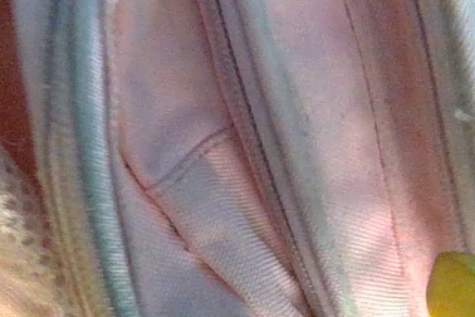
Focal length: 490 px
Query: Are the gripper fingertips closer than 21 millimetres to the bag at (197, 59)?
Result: no
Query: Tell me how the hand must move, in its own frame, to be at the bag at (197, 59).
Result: 1 millimetre left / 27 millimetres up / 42 millimetres forward
